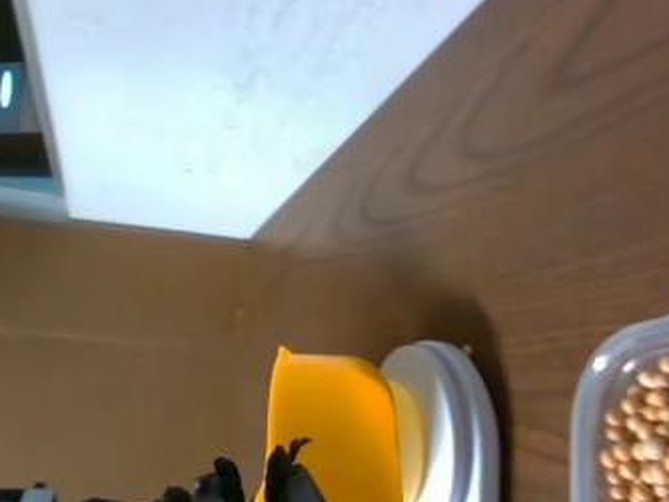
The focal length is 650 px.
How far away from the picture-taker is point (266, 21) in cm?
55.5

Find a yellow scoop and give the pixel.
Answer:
(332,465)

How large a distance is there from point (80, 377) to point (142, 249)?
0.269m

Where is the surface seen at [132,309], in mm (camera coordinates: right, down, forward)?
(-384, 110, 1188)

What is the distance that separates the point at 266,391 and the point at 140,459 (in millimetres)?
325

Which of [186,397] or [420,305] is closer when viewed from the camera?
[420,305]

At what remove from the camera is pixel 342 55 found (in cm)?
60.9

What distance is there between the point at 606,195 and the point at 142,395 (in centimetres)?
97.8

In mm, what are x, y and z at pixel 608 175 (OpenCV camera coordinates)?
(144, -40, 376)

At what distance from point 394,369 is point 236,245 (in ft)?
2.721

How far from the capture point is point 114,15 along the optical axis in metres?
0.548

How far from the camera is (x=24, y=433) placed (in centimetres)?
108.1

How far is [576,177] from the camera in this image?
0.401 metres

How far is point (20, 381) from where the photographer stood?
3.598ft

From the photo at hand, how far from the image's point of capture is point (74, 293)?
1.161 meters

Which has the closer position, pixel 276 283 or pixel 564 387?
pixel 564 387

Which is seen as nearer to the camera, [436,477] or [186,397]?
[436,477]

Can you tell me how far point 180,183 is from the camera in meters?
0.969
